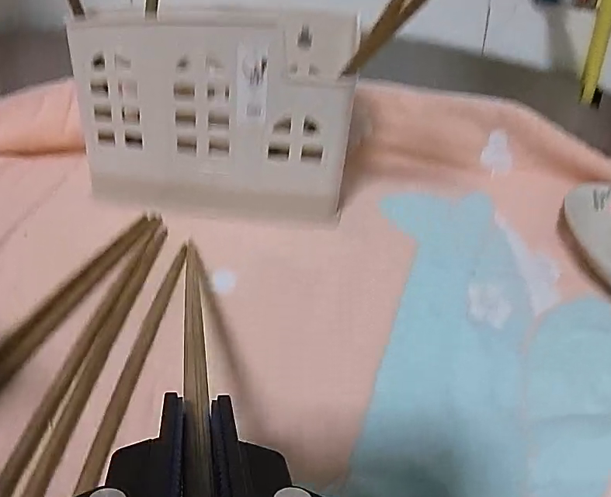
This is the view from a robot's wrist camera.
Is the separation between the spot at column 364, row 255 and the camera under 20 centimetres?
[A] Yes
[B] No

B

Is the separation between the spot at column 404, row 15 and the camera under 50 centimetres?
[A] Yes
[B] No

A

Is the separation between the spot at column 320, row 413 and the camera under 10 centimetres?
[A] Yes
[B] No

B

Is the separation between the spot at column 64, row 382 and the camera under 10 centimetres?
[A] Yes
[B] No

B

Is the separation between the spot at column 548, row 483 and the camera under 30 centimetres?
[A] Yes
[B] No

A

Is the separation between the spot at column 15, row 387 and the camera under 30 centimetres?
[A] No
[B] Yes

B

